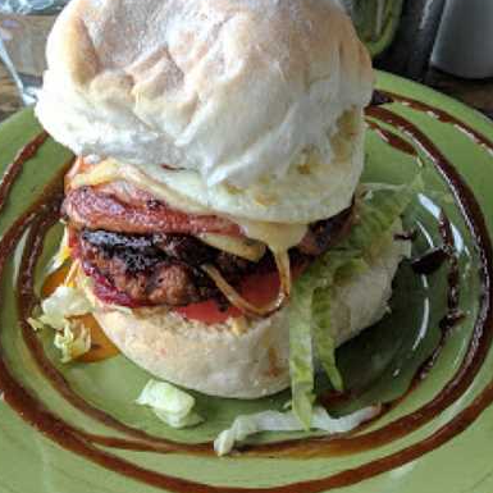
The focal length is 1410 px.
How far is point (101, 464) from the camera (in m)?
0.460
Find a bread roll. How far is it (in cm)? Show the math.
Position in the image: (247, 347)
Endpoints: (135, 363), (386, 304)
Apparent size = √((386 − 135)² + (363 − 304)²) = 258 px
True size ≈ 9.0 cm
Distance from the camera = focal length × true size ÷ apparent size = 1410 × 9.0 ÷ 258 = 49.2 cm
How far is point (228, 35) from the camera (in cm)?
45.7
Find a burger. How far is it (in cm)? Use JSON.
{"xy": [220, 173], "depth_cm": 45.9}
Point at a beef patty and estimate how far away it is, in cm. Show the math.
Position in the image: (185, 261)
Endpoints: (85, 269), (346, 231)
Apparent size = √((346 − 85)² + (269 − 231)²) = 264 px
True size ≈ 9.2 cm
Distance from the camera = focal length × true size ÷ apparent size = 1410 × 9.2 ÷ 264 = 49.1 cm
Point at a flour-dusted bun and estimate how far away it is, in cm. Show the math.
Position in the image: (202, 67)
Endpoints: (49, 62), (371, 74)
Apparent size = √((371 − 49)² + (74 − 62)²) = 322 px
True size ≈ 10.6 cm
Distance from the camera = focal length × true size ÷ apparent size = 1410 × 10.6 ÷ 322 = 46.4 cm
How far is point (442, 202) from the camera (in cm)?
55.5
